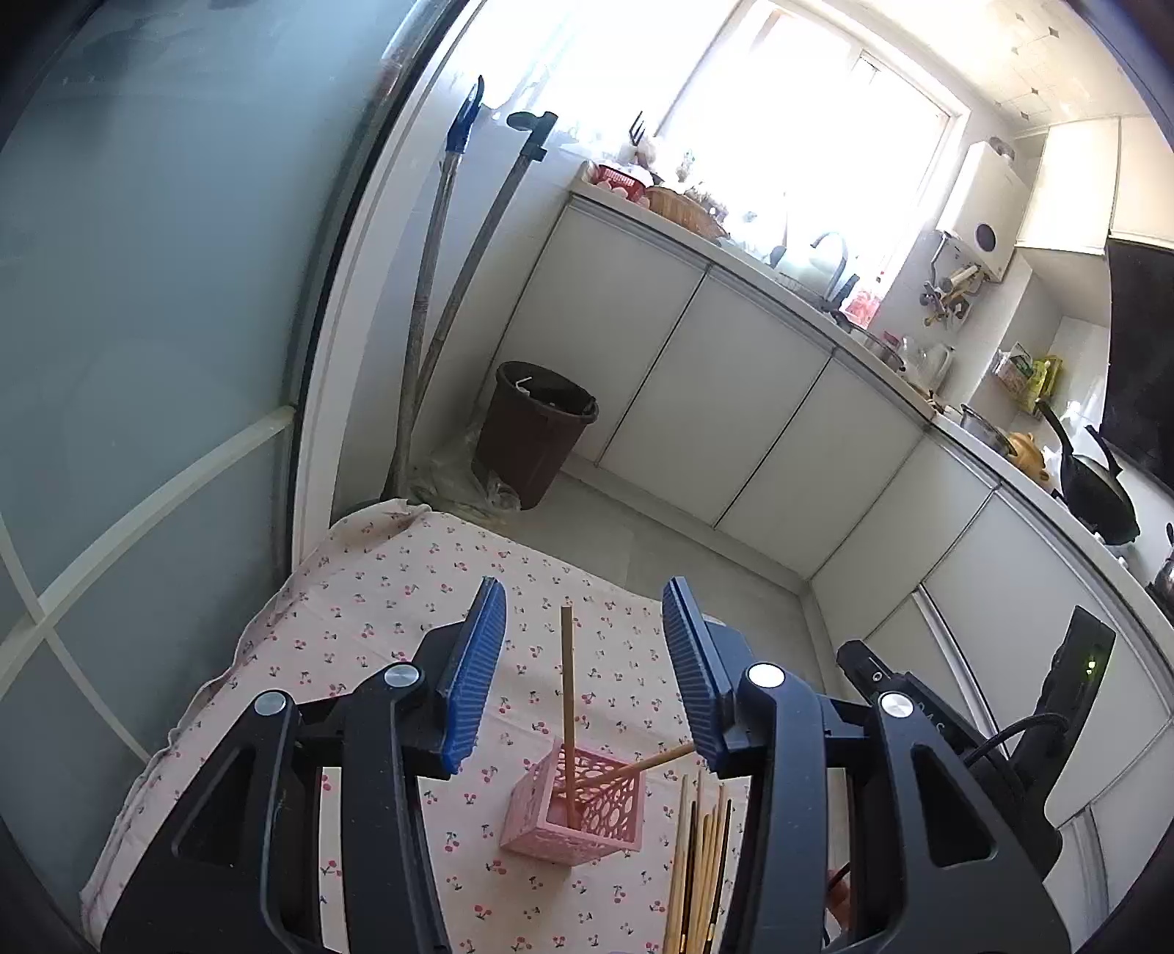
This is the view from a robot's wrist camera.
> Work out the camera-relative left/right, up/down and forward/back move that takes the dark bin at x=532, y=432 to the spot where the pink lattice holder at x=536, y=829 is. (in centimeters) Positive means right and up and forward.
(8.6, -33.3, -75.7)
> Does the width of the dark bin at x=532, y=432 exceed 50 centimeters? Return a boolean.
false
